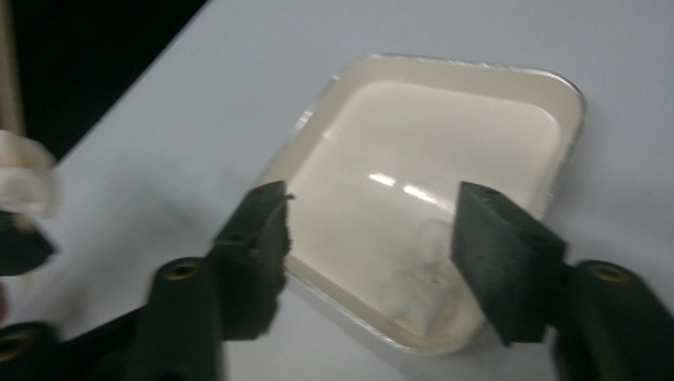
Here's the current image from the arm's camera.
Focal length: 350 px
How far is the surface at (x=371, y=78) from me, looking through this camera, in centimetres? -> approximately 24.2 centimetres
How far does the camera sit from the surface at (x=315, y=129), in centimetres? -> approximately 23.4 centimetres
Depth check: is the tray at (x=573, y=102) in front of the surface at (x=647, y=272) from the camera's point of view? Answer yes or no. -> no
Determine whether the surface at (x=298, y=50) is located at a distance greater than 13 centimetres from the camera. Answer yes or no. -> yes
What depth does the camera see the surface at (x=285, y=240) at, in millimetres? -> approximately 93 millimetres
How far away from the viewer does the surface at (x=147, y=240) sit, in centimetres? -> approximately 26.8 centimetres
